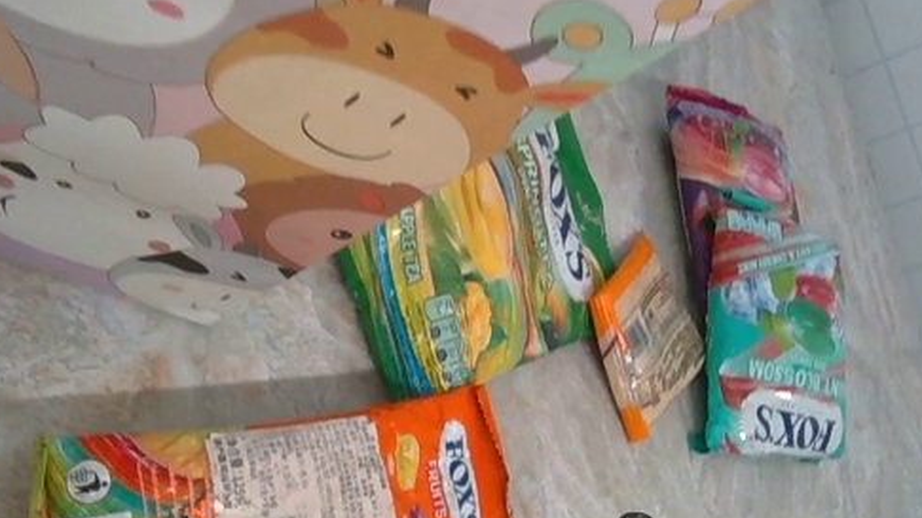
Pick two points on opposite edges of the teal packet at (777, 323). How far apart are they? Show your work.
Actual size ≈ 13.2 cm
Endpoints: (774, 453), (780, 220)
Apparent size = sqrt((780 - 774)^2 + (453 - 220)^2) = 233 px
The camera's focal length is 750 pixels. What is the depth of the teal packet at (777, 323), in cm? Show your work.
Distance = focal length * actual size / apparent size = 750 * 13.2 / 233 = 42.5 cm
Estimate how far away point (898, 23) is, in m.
0.74
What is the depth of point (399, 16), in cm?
10.6
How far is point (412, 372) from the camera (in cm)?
27.1
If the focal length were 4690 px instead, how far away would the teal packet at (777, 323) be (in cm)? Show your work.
Distance = focal length * actual size / apparent size = 4690 * 13.2 / 233 = 265.7 cm
